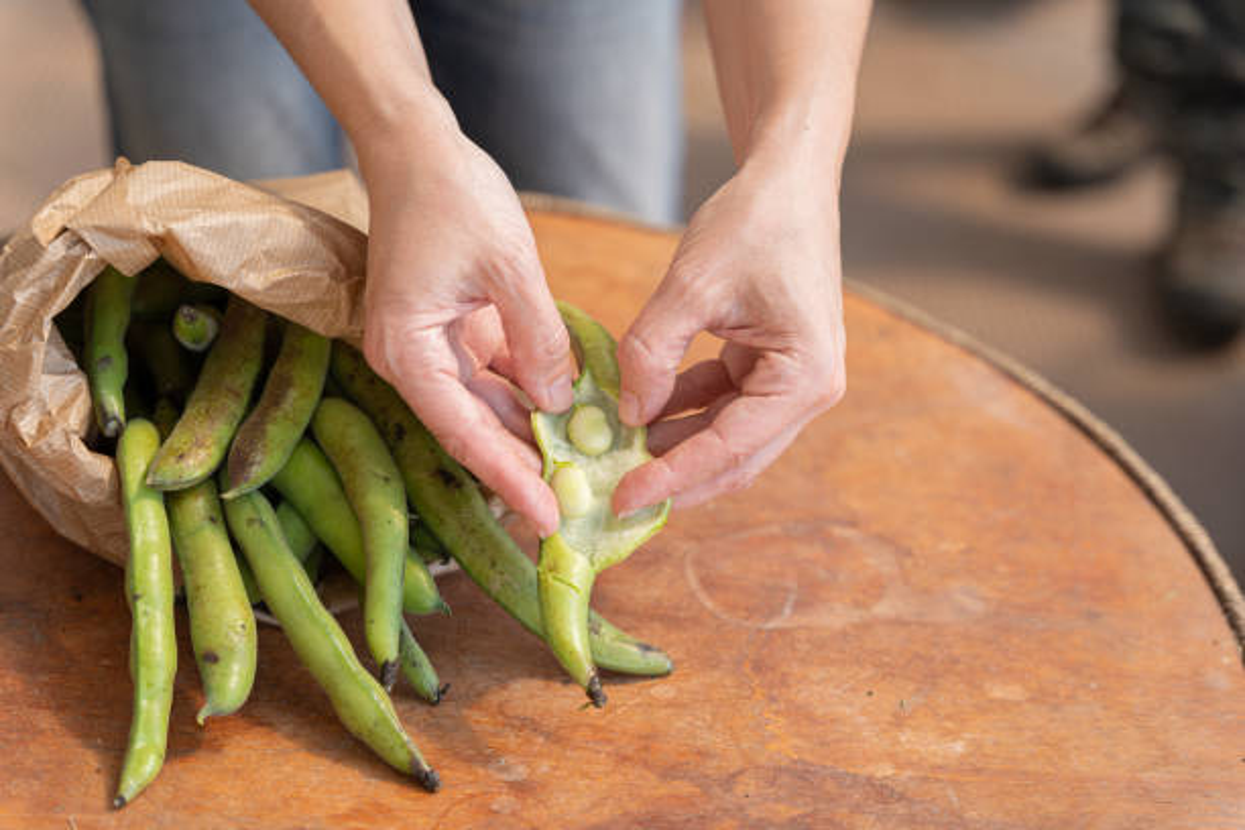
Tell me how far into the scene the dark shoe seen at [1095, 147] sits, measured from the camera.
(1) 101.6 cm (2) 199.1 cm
2
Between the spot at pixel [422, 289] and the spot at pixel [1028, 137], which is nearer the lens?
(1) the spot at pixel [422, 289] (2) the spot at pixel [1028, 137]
1
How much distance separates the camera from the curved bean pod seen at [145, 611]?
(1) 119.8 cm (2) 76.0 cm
2
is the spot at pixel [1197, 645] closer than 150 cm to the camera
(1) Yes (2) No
1
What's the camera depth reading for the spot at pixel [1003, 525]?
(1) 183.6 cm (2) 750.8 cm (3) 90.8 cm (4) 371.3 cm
3
